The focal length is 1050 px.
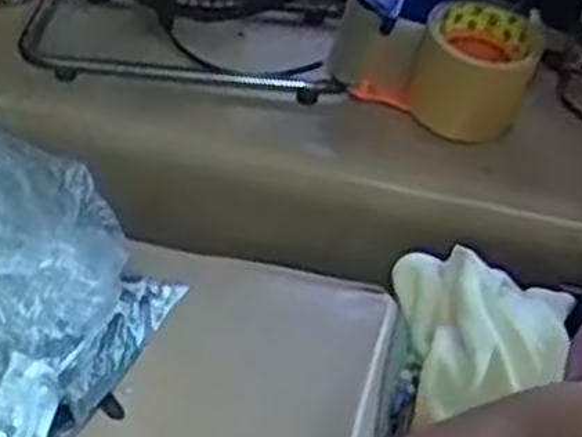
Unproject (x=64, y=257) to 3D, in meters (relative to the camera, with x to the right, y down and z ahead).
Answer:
(-0.113, 0.020, 0.522)

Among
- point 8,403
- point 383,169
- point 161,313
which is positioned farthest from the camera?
point 383,169

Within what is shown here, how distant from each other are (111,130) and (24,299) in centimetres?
34.5

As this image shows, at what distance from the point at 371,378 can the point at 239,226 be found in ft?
0.86

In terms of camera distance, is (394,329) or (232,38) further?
(232,38)

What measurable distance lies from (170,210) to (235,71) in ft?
0.43

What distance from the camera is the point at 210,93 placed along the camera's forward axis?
86.8 cm

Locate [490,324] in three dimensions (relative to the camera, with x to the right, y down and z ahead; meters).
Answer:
(0.120, 0.064, 0.636)

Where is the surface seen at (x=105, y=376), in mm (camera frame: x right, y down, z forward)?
(-101, 87, 572)

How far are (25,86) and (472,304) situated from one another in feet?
1.39

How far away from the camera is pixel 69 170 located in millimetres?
598

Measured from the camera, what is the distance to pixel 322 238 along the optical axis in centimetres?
85.8

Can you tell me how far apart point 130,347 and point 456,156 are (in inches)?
13.20

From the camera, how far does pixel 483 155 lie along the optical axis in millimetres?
815

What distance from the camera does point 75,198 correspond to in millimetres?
594

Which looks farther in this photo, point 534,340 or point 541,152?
point 541,152

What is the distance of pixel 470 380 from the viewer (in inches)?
24.35

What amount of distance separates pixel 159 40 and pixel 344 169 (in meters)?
0.21

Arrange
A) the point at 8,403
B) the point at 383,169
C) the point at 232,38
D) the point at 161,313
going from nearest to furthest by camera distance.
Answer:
1. the point at 8,403
2. the point at 161,313
3. the point at 383,169
4. the point at 232,38

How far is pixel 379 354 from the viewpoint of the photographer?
0.65 m

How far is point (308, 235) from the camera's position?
0.86m

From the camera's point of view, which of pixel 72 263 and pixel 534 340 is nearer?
pixel 72 263

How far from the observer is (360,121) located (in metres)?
0.85
